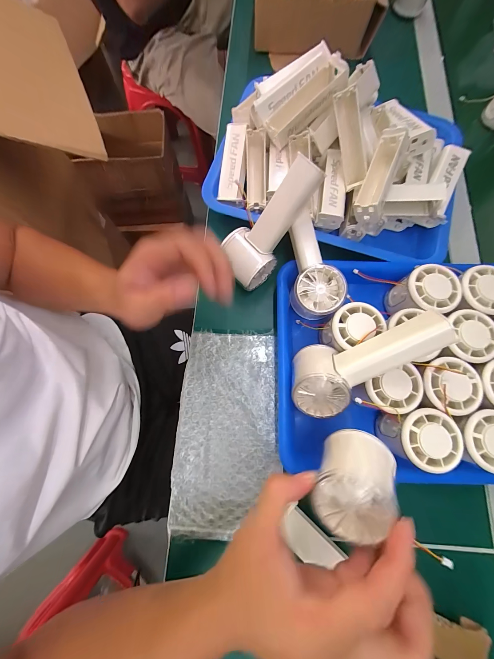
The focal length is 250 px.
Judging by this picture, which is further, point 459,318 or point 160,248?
point 459,318

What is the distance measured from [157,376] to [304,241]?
13.81 inches

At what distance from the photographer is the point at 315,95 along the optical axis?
0.300 m

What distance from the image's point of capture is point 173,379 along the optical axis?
48.2 centimetres

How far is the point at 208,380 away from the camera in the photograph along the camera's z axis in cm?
31.1

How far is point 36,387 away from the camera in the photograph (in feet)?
0.852

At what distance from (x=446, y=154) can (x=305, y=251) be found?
0.230m

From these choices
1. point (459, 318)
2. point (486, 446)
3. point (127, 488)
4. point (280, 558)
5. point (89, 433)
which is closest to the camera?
point (280, 558)

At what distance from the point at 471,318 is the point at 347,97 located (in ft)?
0.937

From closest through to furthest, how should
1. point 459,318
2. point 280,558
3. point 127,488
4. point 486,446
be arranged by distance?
point 280,558 < point 486,446 < point 459,318 < point 127,488

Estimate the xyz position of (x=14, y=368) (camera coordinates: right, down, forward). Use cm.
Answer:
(-22.0, 3.7, 23.9)

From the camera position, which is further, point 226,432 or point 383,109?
point 383,109

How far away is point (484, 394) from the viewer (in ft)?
0.836

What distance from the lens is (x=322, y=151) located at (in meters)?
0.334

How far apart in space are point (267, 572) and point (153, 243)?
0.251 m

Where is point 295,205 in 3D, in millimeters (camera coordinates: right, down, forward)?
(52, -134, 272)

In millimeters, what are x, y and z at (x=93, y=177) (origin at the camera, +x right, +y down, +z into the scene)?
(-487, -481, 801)

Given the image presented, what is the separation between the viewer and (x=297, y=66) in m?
0.311

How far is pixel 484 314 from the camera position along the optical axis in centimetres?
27.2

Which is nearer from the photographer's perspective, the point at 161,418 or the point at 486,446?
the point at 486,446

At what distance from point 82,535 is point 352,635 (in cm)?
83.3

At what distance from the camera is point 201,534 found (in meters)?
0.271

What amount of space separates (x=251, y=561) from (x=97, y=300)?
0.878 feet
